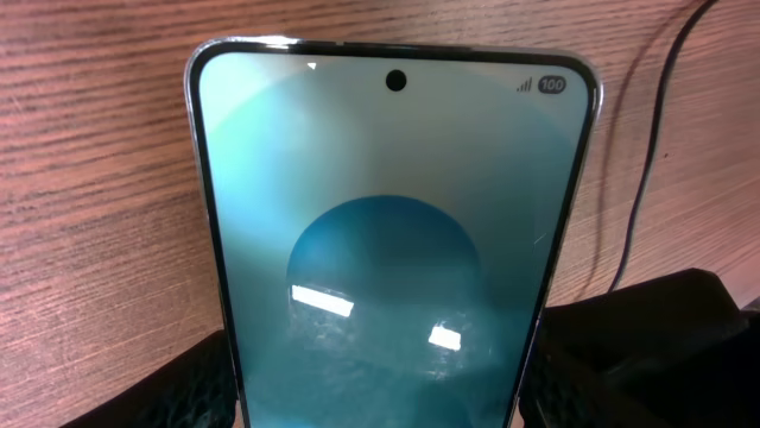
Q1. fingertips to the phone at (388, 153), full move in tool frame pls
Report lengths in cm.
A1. right 0.2 cm; up 5.2 cm; back 0.4 cm

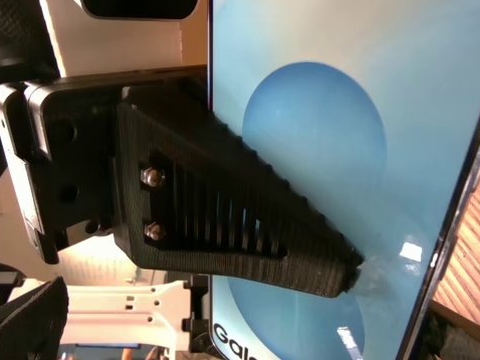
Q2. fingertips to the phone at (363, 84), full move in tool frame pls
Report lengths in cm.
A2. right 2.8 cm; up 6.1 cm; back 0.4 cm

